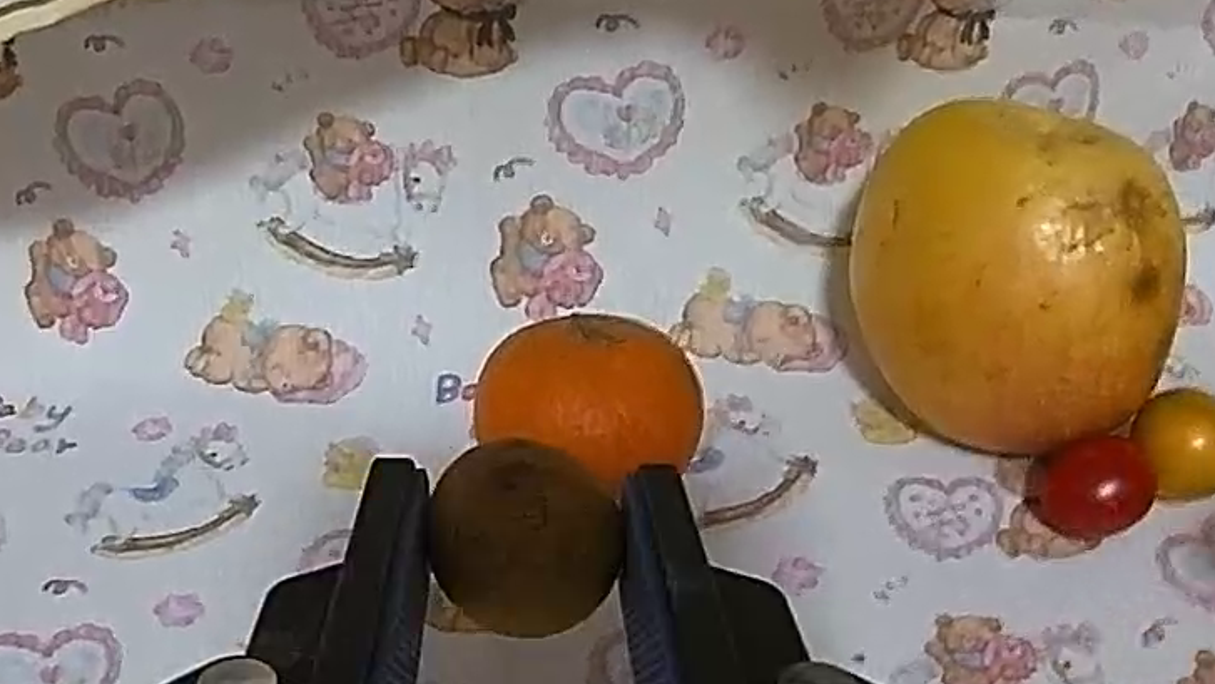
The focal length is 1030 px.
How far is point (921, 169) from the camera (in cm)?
22.5
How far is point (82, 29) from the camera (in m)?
0.247
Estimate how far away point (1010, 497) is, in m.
0.216
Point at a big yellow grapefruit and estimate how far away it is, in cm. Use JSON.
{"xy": [1013, 236], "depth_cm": 20.1}
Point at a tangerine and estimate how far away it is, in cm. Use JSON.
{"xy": [595, 388], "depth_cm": 21.2}
